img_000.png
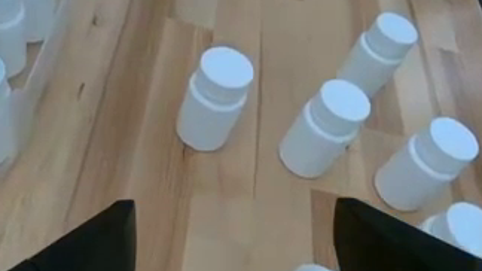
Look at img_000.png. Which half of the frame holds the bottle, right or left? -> right
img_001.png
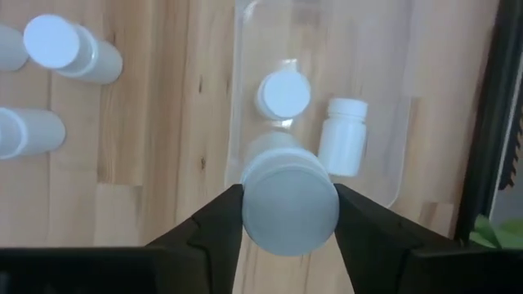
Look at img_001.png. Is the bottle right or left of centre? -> right
